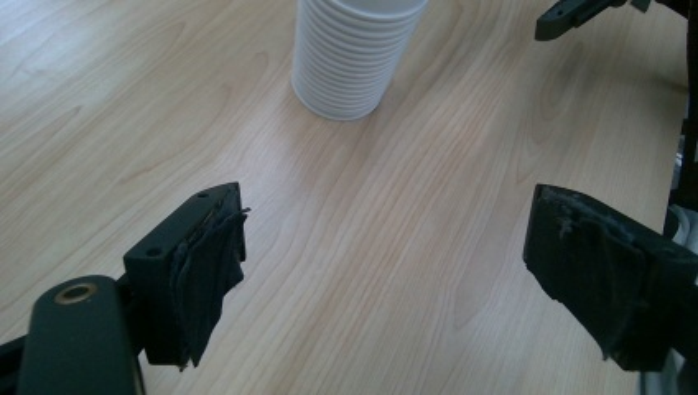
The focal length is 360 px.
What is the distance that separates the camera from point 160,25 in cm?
26.7

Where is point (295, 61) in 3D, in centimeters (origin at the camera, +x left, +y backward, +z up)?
(3.7, -24.7, 9.4)

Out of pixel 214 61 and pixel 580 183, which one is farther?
pixel 580 183

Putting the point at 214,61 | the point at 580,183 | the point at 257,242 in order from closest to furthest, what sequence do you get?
the point at 257,242, the point at 214,61, the point at 580,183

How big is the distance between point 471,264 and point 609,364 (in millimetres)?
114

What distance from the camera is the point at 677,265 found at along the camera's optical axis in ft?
0.20

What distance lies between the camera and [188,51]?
0.865ft

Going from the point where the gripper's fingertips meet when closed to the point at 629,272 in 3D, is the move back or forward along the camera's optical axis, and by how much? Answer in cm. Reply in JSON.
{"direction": "back", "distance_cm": 4.4}

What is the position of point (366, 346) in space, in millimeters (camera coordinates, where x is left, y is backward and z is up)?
(-10, -212, -88)

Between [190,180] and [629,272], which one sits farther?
[190,180]

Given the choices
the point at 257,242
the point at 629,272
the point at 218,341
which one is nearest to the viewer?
the point at 629,272

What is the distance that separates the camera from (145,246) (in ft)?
0.22

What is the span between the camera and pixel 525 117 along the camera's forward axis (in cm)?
30.9

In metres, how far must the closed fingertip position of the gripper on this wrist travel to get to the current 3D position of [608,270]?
0.06

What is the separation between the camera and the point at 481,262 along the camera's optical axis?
0.815 ft

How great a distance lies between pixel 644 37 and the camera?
1.293 ft

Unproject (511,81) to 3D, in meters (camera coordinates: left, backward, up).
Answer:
(-0.147, -0.323, 0.106)

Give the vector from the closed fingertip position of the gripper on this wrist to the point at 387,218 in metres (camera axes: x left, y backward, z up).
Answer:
(-0.017, -0.134, -0.012)

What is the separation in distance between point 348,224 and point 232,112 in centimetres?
11.4

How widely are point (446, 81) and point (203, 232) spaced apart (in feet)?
0.92

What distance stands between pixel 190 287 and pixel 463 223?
219 mm

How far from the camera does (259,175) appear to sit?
0.781ft

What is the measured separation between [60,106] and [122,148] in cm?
5.0

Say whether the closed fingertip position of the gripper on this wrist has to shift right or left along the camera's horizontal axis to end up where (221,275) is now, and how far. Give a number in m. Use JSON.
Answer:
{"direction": "left", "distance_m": 0.039}

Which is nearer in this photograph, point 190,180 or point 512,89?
point 190,180

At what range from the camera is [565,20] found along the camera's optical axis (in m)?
0.21

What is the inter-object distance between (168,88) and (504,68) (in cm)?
28.4
